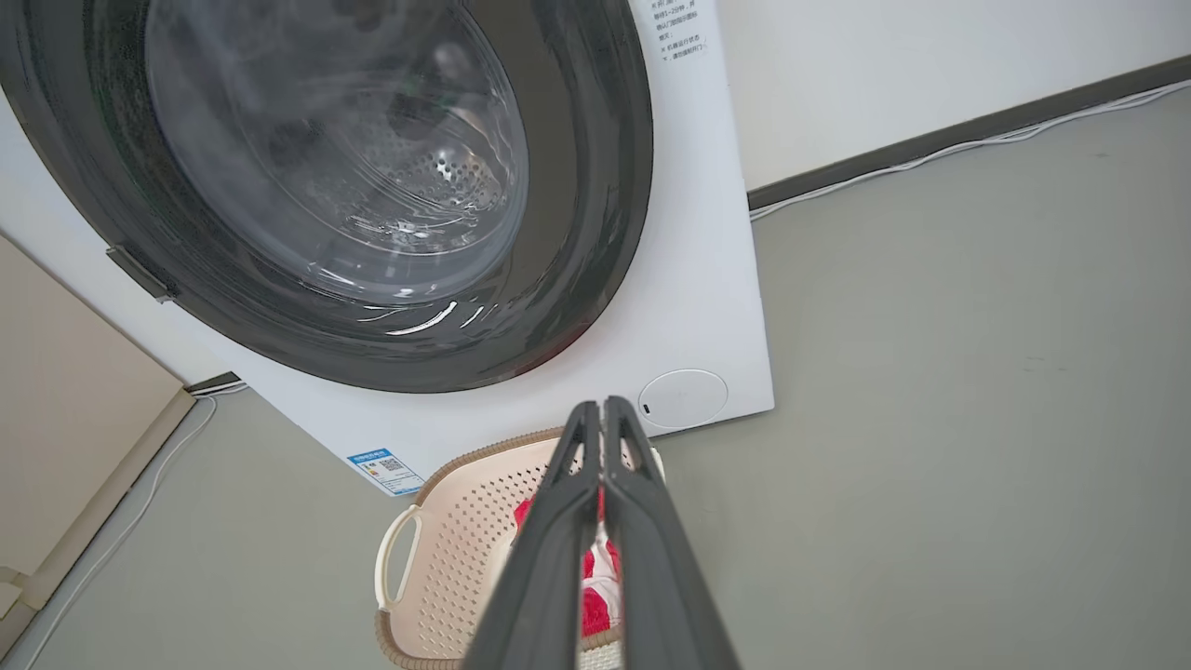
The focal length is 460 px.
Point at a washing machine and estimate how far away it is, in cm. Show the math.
Pixel: (407, 189)
Edge pixels: (104, 247), (753, 247)
Apparent span = 753 − 104 = 649 px
Real span ≈ 62.5 cm
Distance = focal length × real span ÷ apparent span = 460 × 62.5 ÷ 649 = 44.3 cm
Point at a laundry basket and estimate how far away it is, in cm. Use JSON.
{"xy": [473, 494], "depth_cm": 58.4}
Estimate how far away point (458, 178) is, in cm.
43.4
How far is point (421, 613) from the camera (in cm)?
48.9
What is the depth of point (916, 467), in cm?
50.2
